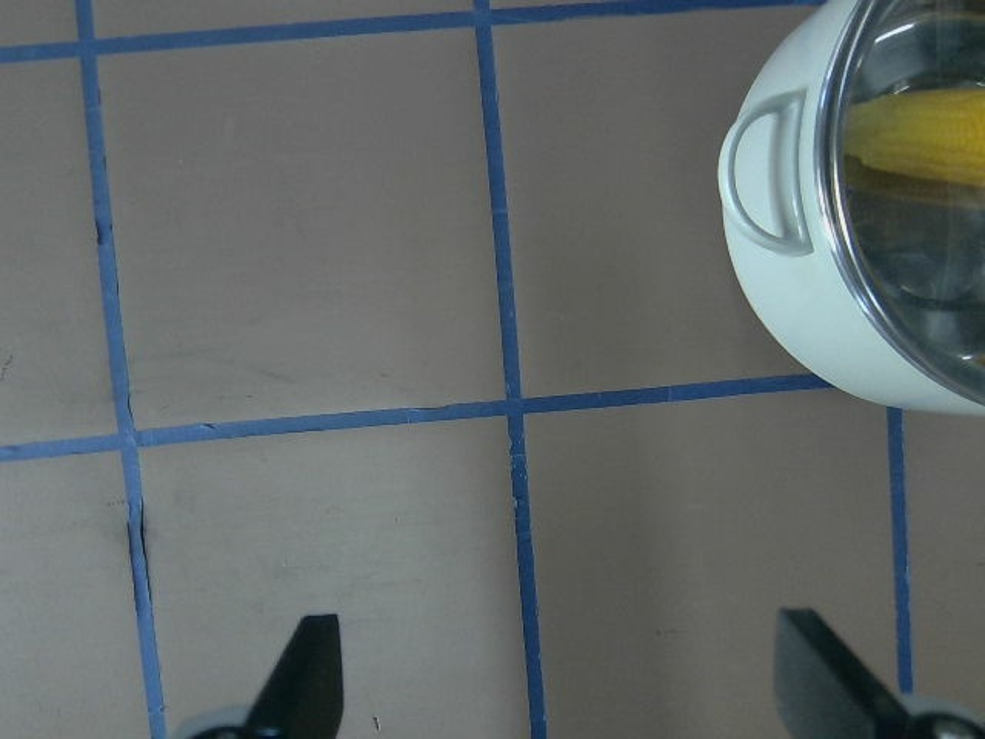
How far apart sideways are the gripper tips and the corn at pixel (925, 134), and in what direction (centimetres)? 20.1 centimetres right
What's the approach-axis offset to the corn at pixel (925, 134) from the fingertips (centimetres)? 20.9 centimetres
